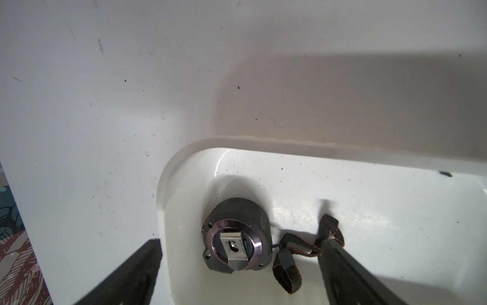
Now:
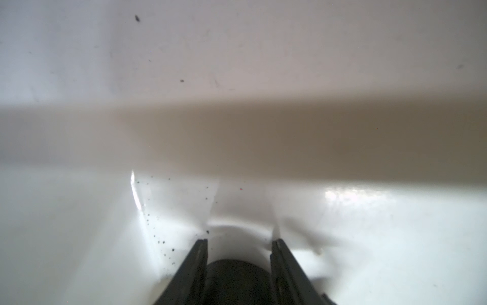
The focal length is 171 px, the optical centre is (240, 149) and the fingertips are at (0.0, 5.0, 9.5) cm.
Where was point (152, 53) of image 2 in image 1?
[243, 104]
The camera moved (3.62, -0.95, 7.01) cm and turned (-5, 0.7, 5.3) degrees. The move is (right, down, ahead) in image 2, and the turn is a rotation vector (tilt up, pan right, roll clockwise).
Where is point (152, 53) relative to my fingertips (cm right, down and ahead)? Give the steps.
Match in image 1: (243, 104)
Lens distortion: small
Without the rotation = (243, 104) rotated by (5, -0.7, -5.3) degrees = (236, 88)
Parallax in x = 236 − 152 = 84 px
Pixels from centre = 236 − 240 = -4 px
Depth = (focal length × move right − pixels from centre × move ahead) ÷ parallax = (171 × 3.62 − (-4) × 7.01) ÷ 84 = (619.02 − (-28.04)) ÷ 84 = 647.06 ÷ 84 = 7.7 cm
Right of the camera ≈ -4.0 cm
Down from the camera ≈ -4.0 cm
Offset = (right, down, depth) − fingertips = (-4.0, -4.0, 7.7) − (0.0, 5.0, 9.5) = (-4.0, -9.0, -1.8) cm
Between the fingers? no
